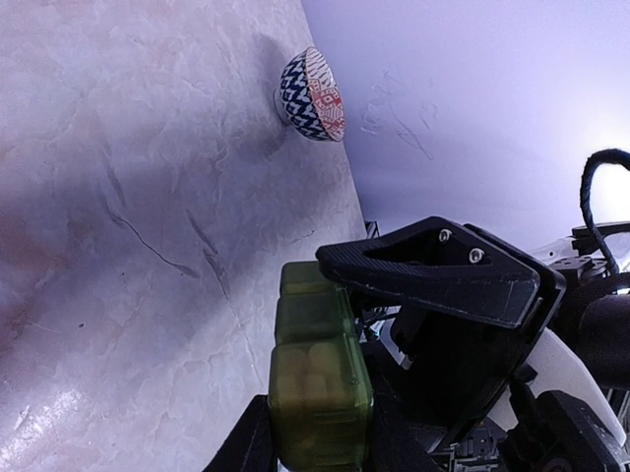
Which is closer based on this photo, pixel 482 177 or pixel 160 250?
pixel 160 250

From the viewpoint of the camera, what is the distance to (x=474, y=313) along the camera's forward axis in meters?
0.112

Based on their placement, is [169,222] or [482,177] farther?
[482,177]

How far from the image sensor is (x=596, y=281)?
164 mm

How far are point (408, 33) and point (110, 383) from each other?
681 millimetres

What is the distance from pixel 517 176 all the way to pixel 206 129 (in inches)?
23.88

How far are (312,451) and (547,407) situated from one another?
0.271ft

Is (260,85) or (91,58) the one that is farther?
(260,85)

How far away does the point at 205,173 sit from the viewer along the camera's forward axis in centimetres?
24.9

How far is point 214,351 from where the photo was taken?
0.745 feet

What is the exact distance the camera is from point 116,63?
6.85 inches

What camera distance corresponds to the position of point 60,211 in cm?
13.7

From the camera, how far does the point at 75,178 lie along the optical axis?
147 millimetres

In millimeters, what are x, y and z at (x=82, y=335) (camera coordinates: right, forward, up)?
(-114, 138, -48)

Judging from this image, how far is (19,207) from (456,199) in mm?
696

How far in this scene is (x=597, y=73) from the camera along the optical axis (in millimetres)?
469

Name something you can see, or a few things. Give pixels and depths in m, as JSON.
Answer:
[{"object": "containers", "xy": [320, 394], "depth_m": 0.071}]

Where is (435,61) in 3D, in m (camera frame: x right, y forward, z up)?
(0.225, 0.572, 0.330)
